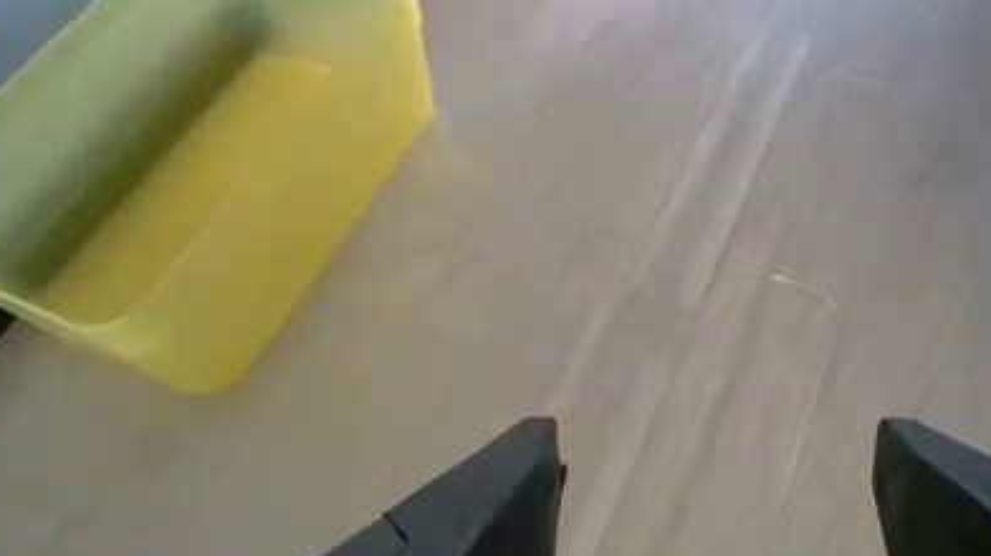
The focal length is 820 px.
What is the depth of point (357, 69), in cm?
31.1
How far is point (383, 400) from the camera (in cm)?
30.0
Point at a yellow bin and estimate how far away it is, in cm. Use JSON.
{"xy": [140, 200], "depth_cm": 36.0}
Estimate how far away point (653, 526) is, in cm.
26.7
